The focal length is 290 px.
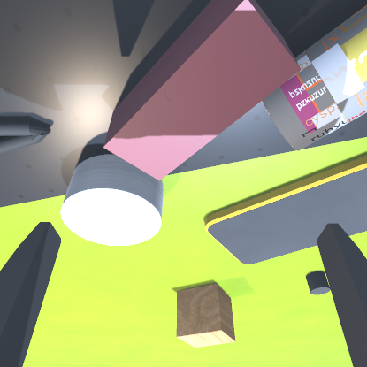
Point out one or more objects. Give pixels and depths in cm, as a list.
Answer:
- battery (364, 60): 9.2 cm
- block (201, 83): 10.1 cm
- cylinder (112, 201): 15.1 cm
- phone (321, 203): 18.0 cm
- cap (318, 283): 26.4 cm

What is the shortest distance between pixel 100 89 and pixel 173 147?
43 millimetres

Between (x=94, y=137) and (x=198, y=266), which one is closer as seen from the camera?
(x=94, y=137)

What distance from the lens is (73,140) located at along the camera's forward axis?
0.504 ft

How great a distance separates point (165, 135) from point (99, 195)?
5.1cm

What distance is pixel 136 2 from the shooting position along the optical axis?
107 millimetres

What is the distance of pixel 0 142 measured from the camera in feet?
0.486

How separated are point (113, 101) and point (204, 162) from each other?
58mm

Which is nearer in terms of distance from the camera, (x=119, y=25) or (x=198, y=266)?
(x=119, y=25)

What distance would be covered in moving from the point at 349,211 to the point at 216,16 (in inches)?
6.08

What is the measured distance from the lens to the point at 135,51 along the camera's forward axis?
0.393 ft

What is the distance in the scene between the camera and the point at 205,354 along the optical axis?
1.707 ft

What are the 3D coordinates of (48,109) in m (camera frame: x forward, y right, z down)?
(0.140, -0.063, -0.035)

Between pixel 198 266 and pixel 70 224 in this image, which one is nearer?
pixel 70 224

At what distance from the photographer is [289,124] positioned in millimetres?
107

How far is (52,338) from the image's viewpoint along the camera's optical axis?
426 mm

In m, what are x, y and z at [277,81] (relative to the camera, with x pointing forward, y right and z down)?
(0.100, 0.033, -0.036)

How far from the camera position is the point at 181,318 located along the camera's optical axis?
0.919 feet
